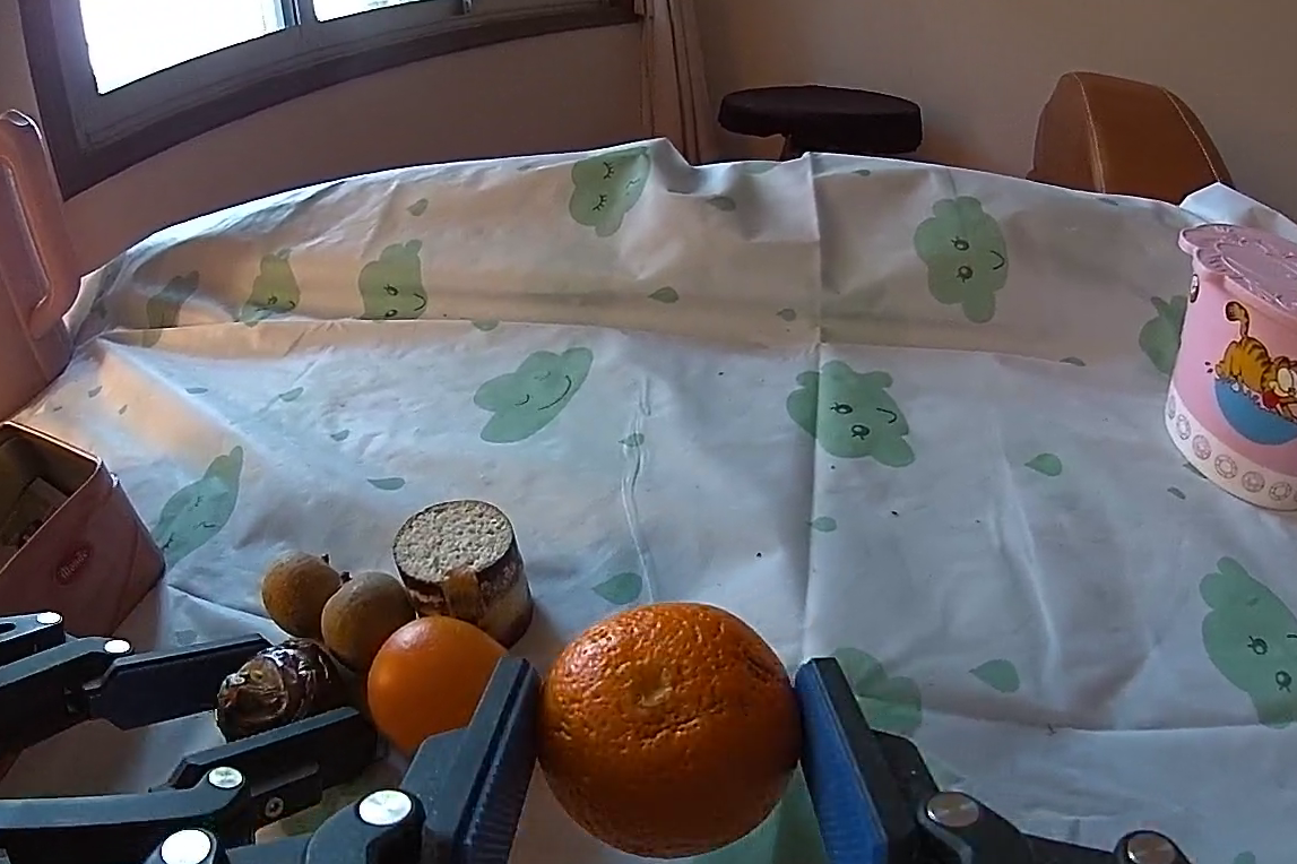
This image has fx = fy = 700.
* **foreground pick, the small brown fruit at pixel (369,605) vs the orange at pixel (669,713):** the orange
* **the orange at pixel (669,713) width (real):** 4.2 cm
